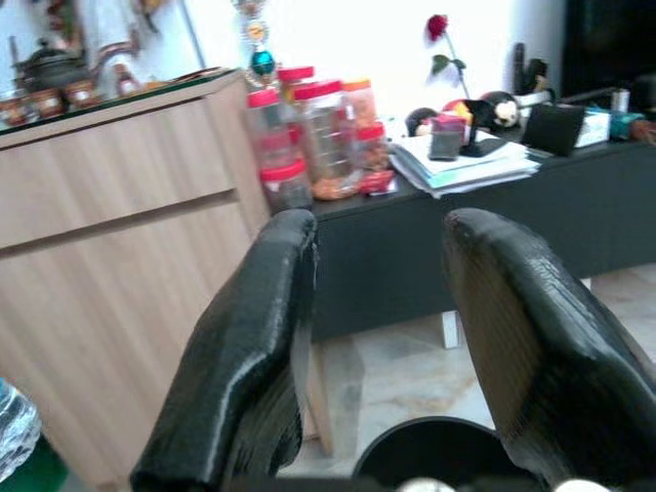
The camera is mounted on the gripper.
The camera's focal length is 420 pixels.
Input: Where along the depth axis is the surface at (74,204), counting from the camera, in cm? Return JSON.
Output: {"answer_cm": 64.7}
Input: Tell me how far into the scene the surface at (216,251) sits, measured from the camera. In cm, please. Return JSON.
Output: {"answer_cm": 70.6}
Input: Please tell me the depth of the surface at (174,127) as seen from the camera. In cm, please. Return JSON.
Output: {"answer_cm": 61.0}
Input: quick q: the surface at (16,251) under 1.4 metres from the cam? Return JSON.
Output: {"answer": true}
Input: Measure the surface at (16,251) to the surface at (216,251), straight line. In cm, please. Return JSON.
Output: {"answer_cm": 31.7}
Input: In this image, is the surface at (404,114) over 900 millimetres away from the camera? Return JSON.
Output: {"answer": true}
